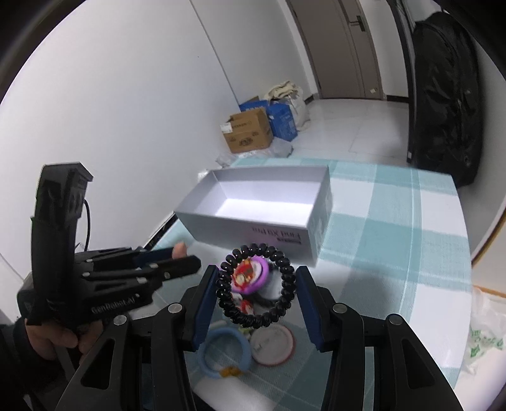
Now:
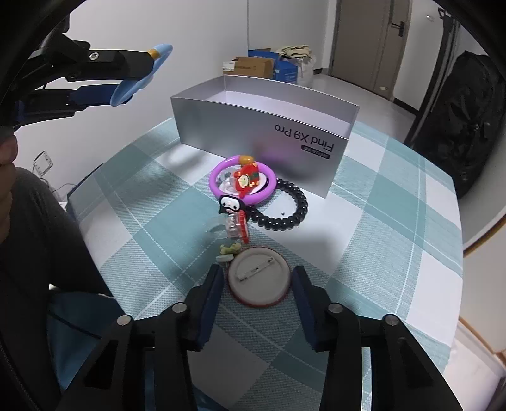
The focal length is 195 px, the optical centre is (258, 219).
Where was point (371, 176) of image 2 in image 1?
[359, 225]
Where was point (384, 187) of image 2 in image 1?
[373, 233]
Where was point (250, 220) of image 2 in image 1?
[255, 304]
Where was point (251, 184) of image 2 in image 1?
[248, 278]
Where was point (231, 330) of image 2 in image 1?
[249, 382]
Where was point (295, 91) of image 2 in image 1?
[271, 170]
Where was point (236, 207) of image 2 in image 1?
[240, 298]
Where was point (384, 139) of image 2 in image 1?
[372, 171]
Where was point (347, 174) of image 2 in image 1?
[335, 234]
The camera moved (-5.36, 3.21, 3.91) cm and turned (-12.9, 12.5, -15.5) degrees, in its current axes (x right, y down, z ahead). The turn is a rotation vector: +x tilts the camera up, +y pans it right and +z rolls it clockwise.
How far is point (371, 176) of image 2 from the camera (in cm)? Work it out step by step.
Match in image 1: (359, 225)
Lens distortion: too large to triangulate
Depth ≈ 18.6 cm
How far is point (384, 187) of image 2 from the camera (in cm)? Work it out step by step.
Match in image 1: (373, 233)
Lens distortion: too large to triangulate
Depth ≈ 17.7 cm
